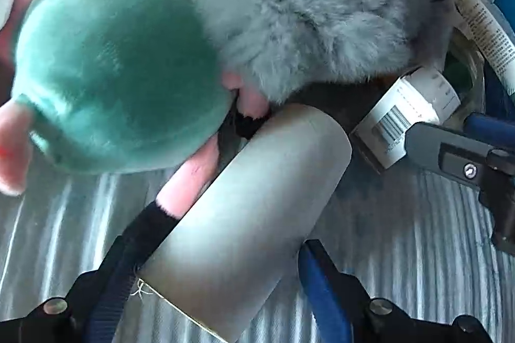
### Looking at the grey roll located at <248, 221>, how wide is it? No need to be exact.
~0.04 meters

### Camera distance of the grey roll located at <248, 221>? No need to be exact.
~0.11 meters

